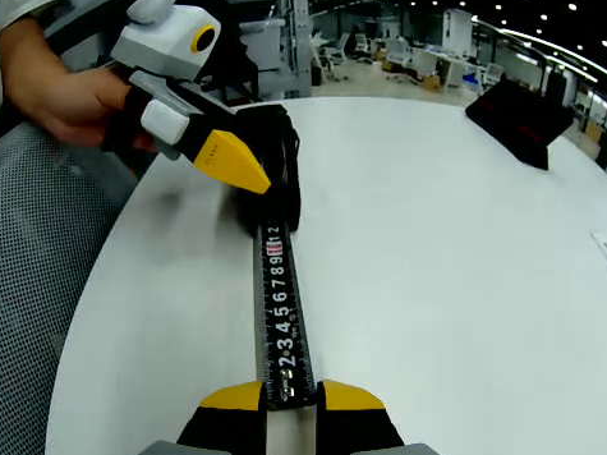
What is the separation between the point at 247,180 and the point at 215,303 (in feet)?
0.27

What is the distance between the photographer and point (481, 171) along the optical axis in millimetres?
282

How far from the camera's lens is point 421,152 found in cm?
30.6

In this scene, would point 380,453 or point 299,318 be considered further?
point 299,318

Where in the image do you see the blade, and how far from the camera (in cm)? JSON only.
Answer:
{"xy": [283, 329], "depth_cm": 12.9}

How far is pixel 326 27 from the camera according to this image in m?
4.33

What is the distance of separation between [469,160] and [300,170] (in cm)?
22.6

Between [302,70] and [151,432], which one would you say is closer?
[151,432]

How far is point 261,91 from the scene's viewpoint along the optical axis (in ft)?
3.31

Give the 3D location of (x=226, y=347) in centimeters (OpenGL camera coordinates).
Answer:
(-4.4, -6.8, -14.0)

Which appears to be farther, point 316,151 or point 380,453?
point 316,151

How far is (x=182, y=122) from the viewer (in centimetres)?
15.2

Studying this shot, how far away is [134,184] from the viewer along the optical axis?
0.31 meters

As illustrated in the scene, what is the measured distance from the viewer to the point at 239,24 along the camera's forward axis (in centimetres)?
85.7

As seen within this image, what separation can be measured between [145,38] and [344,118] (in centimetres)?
30.3

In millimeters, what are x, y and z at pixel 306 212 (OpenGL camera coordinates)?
(2, 12, -223)

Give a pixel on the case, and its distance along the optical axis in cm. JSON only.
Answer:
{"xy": [274, 152], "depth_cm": 19.0}

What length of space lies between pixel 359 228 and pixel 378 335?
0.09 metres

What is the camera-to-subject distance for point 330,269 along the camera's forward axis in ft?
0.59
